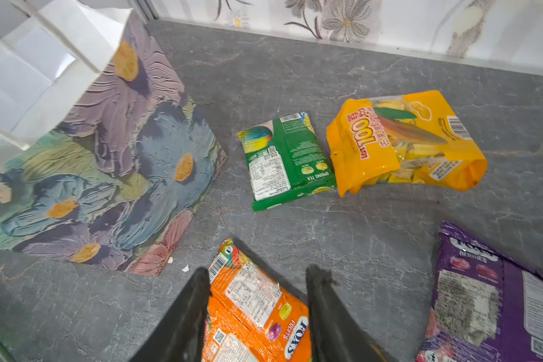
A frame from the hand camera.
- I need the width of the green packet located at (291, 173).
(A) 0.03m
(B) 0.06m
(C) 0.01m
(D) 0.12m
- (D) 0.12m
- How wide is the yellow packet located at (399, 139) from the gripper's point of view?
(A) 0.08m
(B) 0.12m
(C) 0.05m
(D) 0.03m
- (B) 0.12m
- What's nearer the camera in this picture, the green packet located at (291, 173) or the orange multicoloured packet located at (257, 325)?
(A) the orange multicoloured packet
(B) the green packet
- (A) the orange multicoloured packet
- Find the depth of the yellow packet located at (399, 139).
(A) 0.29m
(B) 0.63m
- (A) 0.29m
